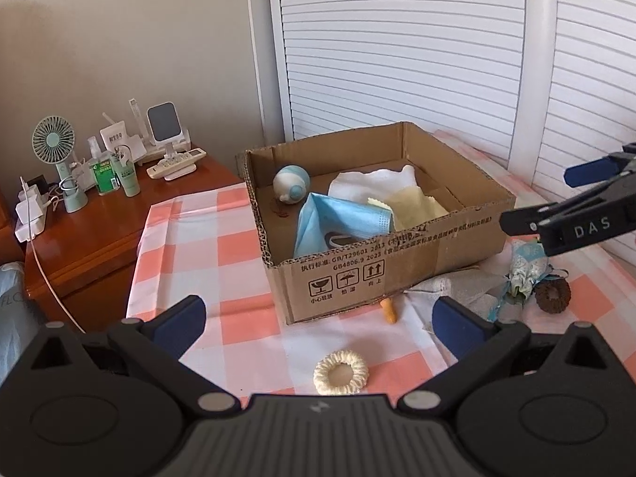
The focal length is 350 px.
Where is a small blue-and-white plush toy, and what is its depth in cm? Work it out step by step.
Position in the image: (293, 179)
Edge pixels: (291, 165), (291, 204)
Apparent span = 204 − 165 = 39 px
Real span ≈ 4.8 cm
Distance from the camera = focal length × real span ÷ apparent span = 350 × 4.8 ÷ 39 = 43.1 cm
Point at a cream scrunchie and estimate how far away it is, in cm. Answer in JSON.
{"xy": [345, 357], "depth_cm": 26.3}
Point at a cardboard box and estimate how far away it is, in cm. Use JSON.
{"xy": [363, 272], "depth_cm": 29.1}
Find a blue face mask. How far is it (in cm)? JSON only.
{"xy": [332, 228], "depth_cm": 36.6}
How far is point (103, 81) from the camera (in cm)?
71.2
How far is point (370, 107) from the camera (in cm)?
77.8
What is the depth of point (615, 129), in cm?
34.2
